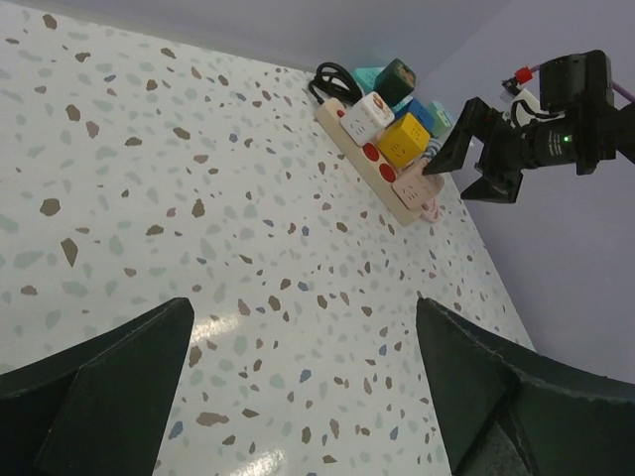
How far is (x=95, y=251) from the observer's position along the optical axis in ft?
1.162

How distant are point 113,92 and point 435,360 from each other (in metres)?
0.461

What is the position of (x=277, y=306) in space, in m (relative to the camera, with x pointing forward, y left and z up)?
(0.450, 0.054, -0.076)

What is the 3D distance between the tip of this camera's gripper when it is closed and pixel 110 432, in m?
0.074

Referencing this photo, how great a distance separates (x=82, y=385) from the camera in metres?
0.081

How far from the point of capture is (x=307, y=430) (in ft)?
1.344

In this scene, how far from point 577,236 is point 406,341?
0.439 meters

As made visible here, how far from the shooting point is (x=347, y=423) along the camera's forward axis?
1.455 ft

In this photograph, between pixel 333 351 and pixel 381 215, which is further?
pixel 381 215

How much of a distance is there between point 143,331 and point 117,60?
1.512ft

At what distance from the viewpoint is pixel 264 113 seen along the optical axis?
1.879ft

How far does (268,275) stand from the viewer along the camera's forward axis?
461 millimetres

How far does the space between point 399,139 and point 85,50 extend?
1.480 ft

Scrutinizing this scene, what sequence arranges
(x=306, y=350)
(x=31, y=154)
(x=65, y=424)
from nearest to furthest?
1. (x=65, y=424)
2. (x=31, y=154)
3. (x=306, y=350)

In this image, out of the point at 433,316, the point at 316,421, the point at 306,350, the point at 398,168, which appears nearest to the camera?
the point at 433,316

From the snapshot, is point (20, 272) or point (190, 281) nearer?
point (20, 272)

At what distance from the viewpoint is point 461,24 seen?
2.578 ft

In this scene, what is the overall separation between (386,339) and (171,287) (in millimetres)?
298

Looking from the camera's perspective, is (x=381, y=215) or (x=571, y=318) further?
(x=571, y=318)

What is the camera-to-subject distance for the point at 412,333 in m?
0.574

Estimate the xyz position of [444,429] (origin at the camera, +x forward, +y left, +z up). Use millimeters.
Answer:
(115, -36, -57)

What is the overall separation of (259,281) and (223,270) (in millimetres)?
44

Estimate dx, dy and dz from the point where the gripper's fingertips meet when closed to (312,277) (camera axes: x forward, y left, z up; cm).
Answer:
(35.2, 0.7, -2.2)

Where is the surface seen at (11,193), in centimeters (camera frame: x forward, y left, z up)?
(33.1, 27.1, 4.1)

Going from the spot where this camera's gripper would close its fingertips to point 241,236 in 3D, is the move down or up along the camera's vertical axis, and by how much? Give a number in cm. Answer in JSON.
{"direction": "up", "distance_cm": 3.0}

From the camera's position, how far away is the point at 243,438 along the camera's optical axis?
1.203 ft

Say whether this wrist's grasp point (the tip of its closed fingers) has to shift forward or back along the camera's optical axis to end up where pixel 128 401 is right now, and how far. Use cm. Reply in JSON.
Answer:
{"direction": "back", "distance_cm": 4.9}
